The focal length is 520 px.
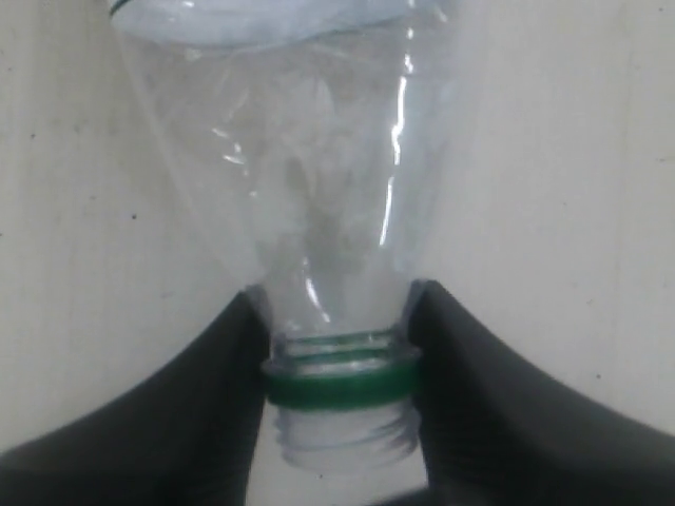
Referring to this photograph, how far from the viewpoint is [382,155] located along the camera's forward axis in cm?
13.0

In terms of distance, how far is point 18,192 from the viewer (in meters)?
0.146

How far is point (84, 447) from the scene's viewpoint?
0.209 ft

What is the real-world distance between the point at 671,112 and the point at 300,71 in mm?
93

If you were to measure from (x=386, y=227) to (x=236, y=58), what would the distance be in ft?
0.181

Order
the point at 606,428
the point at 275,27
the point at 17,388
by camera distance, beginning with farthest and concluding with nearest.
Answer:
the point at 17,388, the point at 275,27, the point at 606,428

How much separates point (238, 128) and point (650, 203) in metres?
0.106

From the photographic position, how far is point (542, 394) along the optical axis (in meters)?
0.076

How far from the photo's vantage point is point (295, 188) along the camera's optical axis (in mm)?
129

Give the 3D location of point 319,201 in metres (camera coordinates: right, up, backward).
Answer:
(-0.004, 0.007, -0.129)

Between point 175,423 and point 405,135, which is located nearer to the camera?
point 175,423

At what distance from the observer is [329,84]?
0.413 ft

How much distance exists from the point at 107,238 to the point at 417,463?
0.103 m

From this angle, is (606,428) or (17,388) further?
(17,388)

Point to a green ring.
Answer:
(339, 387)

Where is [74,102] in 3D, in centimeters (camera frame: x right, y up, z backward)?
(-7.1, 3.5, -14.3)

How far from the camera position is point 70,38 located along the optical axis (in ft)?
0.467

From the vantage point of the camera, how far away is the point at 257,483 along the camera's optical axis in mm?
143
